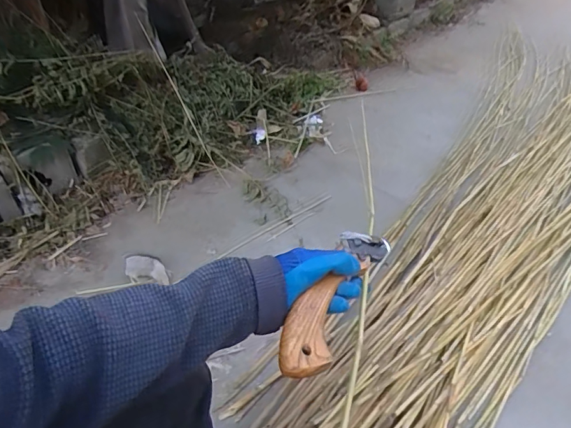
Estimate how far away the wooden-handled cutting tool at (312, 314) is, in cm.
47.9
